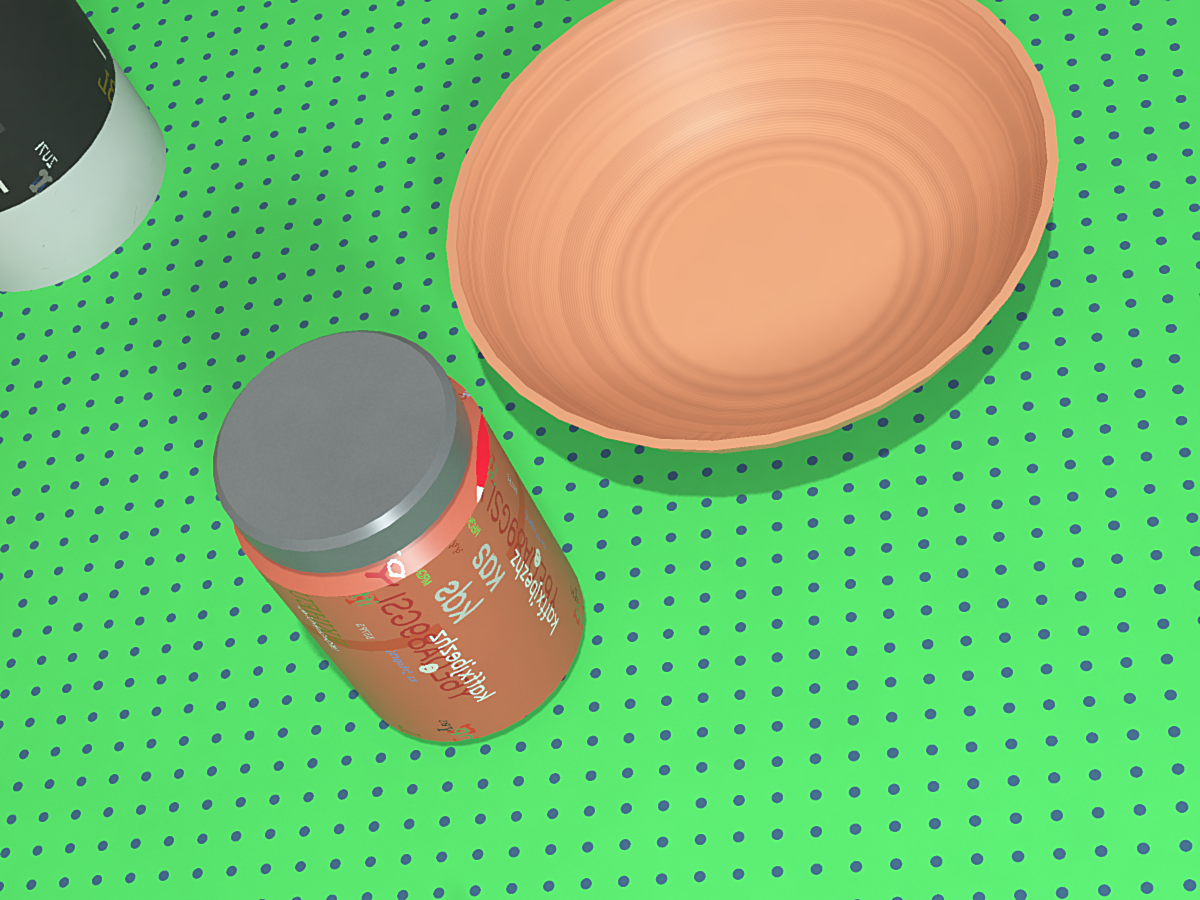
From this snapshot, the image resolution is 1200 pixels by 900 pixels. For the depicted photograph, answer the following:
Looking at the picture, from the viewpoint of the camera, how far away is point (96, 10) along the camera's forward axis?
2.749 feet

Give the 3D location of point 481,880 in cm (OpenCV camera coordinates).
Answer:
(-3.2, 11.6, 61.1)

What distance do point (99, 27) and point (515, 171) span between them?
218 mm

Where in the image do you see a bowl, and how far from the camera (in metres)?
[750,213], 0.700 metres

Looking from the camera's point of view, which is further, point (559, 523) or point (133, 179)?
point (133, 179)

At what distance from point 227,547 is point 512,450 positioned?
0.304 ft

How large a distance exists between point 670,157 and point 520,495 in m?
0.167

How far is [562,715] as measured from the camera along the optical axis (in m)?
0.631

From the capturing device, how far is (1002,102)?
66.2 cm

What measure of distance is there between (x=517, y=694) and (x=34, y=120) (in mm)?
253

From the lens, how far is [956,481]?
636mm

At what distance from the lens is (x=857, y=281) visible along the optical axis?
676mm

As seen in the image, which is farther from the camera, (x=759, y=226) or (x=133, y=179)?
(x=133, y=179)

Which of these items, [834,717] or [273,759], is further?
[273,759]

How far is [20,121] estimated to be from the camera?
71.6 centimetres

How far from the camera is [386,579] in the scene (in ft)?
1.825

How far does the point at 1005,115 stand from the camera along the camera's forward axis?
660 millimetres

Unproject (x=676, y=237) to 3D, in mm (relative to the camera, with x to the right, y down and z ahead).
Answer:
(24, -66, 703)
